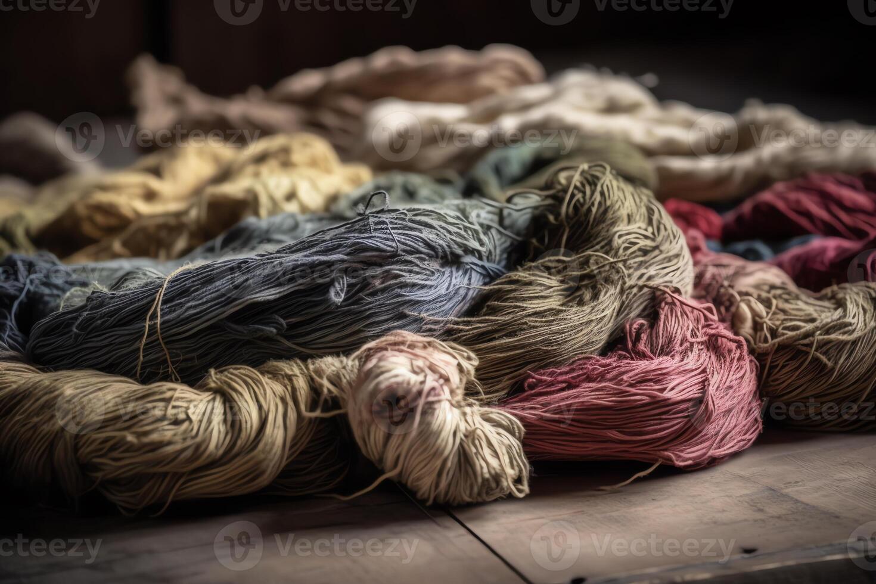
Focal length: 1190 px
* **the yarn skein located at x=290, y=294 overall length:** 12.7 inches
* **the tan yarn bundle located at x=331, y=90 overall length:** 16.9 inches
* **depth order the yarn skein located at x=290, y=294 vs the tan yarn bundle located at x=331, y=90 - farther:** the tan yarn bundle
